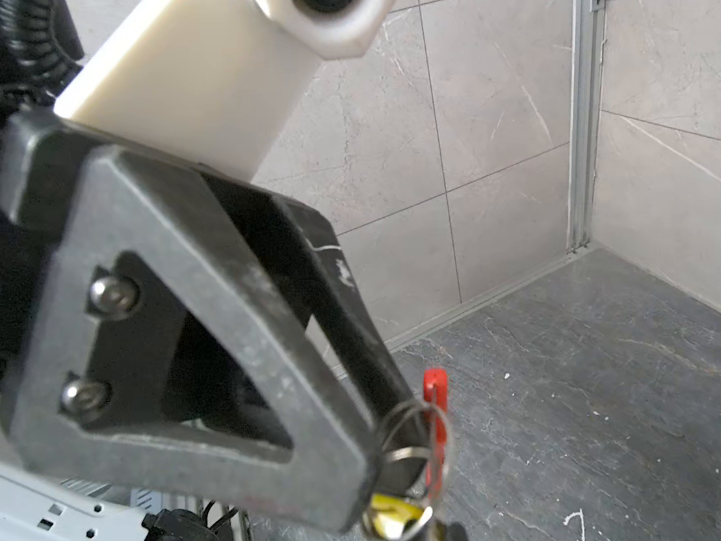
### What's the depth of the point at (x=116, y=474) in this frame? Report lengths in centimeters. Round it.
Estimated at 10 cm.

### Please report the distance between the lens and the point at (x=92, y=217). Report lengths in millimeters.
Looks like 98 mm.

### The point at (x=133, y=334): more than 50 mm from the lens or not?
yes

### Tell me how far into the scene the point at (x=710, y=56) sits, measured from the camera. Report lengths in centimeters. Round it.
Roughly 51 cm from the viewpoint.

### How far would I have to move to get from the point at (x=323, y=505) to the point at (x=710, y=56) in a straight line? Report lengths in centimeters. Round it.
That's roughly 71 cm.

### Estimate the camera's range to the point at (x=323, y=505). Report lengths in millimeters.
That's 77 mm.

